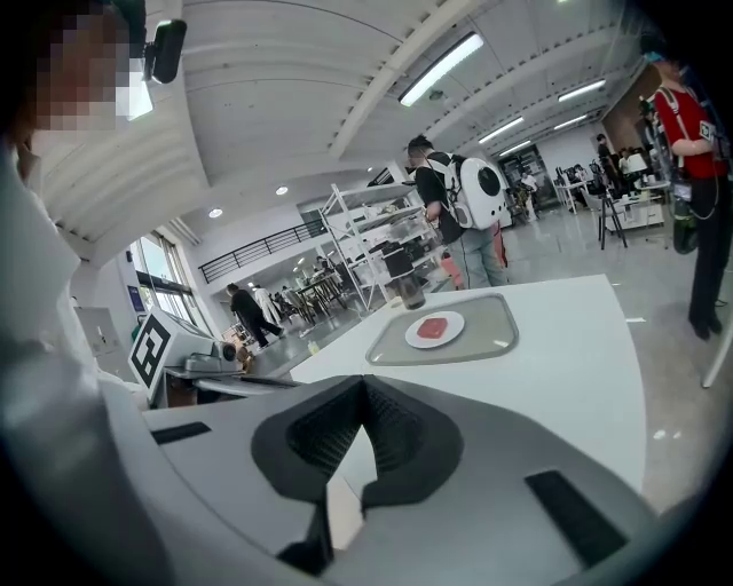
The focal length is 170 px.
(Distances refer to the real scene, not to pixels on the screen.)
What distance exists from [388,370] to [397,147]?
4.312 metres

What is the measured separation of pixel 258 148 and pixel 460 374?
2858 millimetres

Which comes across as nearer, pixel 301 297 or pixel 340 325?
pixel 340 325

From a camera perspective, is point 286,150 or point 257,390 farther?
point 286,150

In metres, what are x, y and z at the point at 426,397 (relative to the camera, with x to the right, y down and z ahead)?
(0.028, 0.049, 0.069)

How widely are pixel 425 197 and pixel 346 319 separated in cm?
210.1

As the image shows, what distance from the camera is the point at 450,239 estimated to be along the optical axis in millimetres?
1135

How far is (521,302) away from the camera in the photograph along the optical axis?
1.096 ft

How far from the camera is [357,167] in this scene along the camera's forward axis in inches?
110.60

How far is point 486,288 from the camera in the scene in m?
0.487

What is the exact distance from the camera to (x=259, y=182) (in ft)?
6.357

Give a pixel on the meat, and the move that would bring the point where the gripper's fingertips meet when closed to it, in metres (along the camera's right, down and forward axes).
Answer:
(434,329), offset (0.173, 0.041, 0.288)

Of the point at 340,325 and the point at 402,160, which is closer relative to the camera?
the point at 340,325

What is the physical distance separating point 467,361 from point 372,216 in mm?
2125

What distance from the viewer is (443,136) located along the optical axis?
2976mm

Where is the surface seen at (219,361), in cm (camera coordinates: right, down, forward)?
(-14.8, 7.2, 13.7)

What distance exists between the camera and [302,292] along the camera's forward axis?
121.38 inches

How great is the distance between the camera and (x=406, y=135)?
2738mm
